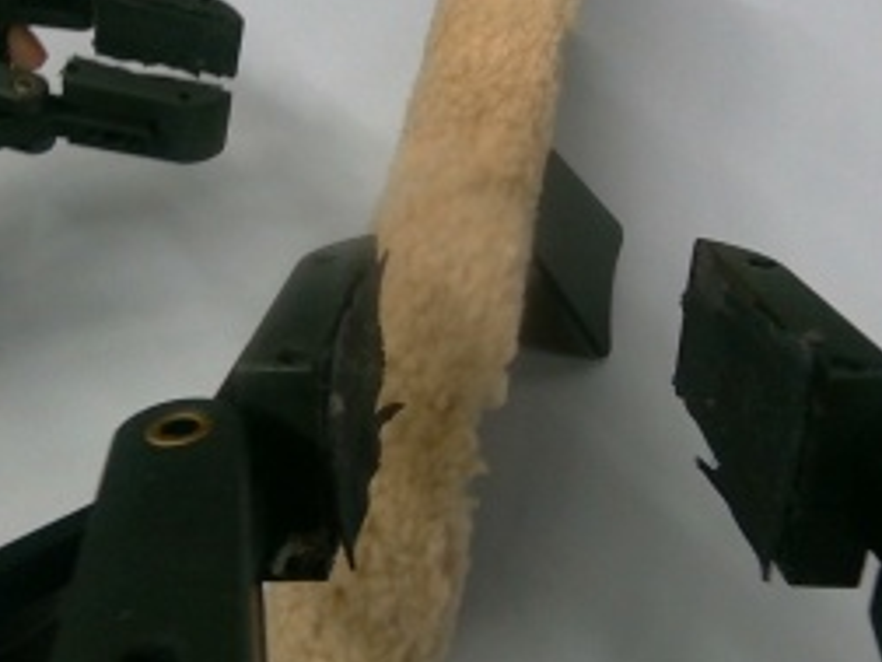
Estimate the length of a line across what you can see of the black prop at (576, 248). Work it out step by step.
True size ≈ 5.8 cm
Edges: (565, 353), (584, 182)
Size in the image = √((584 − 565)² + (353 − 182)²) = 172 px
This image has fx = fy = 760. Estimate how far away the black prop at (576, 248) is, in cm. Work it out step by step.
Depth = focal length × true size / size in the image = 760 × 5.8 / 172 = 25.6 cm
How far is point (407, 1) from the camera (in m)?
0.359
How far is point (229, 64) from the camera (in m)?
0.224
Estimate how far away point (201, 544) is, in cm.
5.6
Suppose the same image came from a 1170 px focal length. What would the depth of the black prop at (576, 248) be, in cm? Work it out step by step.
Depth = focal length × true size / size in the image = 1170 × 5.8 / 172 = 39.5 cm
